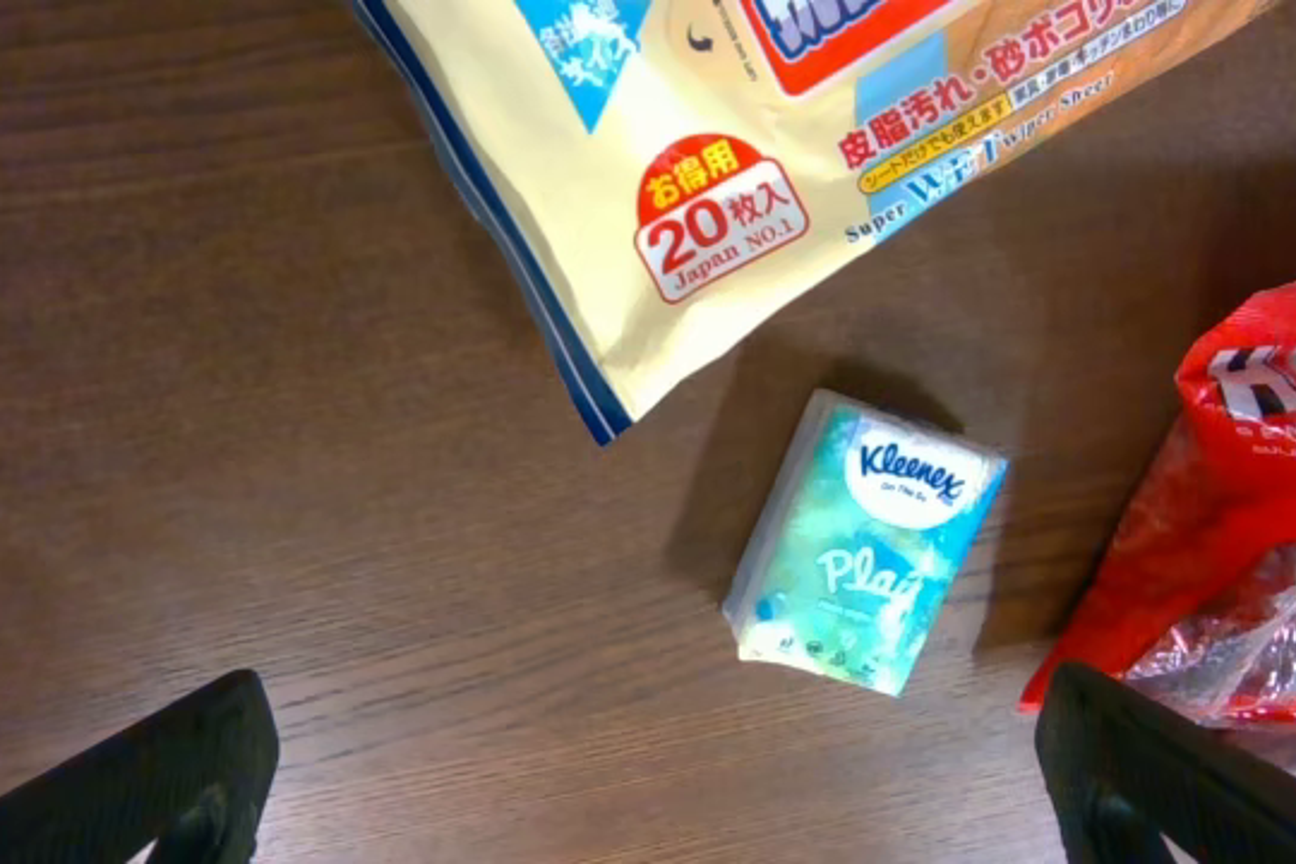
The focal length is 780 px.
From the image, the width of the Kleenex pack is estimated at 2.2 inches.
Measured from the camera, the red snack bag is 7.7 inches away.
